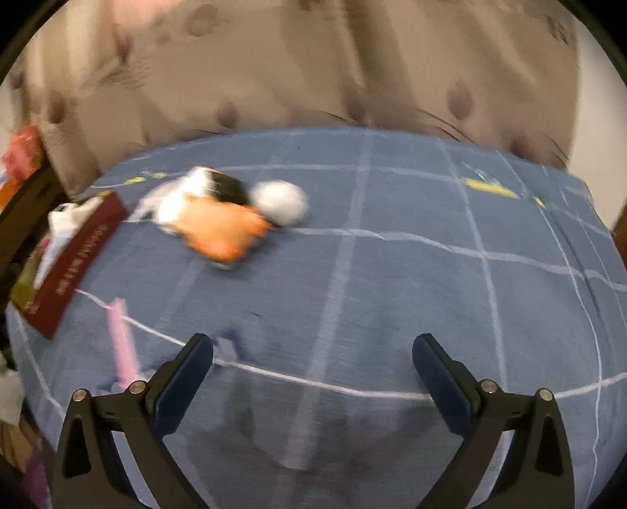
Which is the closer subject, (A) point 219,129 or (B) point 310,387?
(B) point 310,387

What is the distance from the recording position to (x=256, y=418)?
0.113 metres

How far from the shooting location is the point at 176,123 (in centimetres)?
43.2

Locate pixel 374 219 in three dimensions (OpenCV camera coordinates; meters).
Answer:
(0.056, -0.043, 0.213)

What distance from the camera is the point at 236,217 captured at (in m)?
0.174

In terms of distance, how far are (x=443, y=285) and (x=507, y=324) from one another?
0.061m

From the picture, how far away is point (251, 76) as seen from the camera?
0.339 metres

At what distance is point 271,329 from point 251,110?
0.439 metres

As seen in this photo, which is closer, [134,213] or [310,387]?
[310,387]

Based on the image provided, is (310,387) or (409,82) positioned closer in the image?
(310,387)

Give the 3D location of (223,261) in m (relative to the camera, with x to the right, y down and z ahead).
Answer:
(-0.072, -0.004, 0.186)

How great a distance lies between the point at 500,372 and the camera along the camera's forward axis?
0.109m

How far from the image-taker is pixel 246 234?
17.7cm

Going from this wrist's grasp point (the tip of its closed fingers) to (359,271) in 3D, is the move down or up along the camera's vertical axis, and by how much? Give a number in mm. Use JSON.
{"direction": "up", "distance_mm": 33}

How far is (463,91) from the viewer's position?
270mm

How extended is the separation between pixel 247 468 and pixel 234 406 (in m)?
0.039

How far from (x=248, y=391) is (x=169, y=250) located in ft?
0.548

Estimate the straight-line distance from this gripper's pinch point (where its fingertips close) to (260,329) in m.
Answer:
0.042

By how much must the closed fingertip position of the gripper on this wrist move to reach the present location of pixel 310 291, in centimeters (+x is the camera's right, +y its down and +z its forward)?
(-0.3, -1.9, 3.9)

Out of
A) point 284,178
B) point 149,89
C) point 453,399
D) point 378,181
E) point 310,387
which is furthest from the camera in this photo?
point 149,89

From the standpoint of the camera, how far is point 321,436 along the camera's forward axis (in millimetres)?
104

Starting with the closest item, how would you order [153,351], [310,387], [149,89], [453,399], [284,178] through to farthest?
[453,399]
[310,387]
[153,351]
[284,178]
[149,89]

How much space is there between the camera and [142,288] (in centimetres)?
18.5

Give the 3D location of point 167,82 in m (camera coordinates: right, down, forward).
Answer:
(-0.319, -0.403, 0.339)

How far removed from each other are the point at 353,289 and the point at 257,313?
0.224 feet

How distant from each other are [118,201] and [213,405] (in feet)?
1.079

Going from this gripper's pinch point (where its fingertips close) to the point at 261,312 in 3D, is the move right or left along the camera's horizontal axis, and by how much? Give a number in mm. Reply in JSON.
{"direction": "left", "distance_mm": 36}
